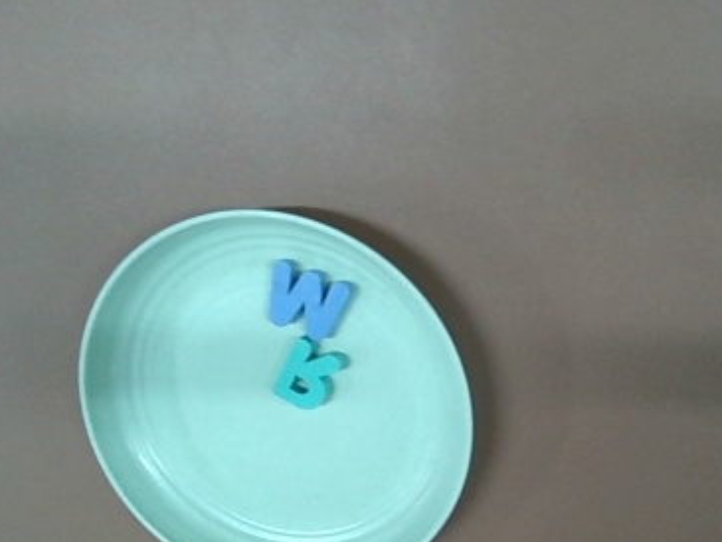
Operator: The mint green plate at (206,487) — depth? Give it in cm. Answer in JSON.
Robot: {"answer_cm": 40.9}
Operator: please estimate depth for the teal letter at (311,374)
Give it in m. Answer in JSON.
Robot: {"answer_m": 0.374}
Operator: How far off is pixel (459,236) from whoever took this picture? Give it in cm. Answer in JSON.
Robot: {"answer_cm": 35.3}
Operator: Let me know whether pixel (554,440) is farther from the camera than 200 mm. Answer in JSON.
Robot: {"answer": true}
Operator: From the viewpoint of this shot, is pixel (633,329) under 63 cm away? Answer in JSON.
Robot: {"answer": true}
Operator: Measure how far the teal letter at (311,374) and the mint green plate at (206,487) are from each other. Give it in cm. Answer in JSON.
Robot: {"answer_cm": 9.5}
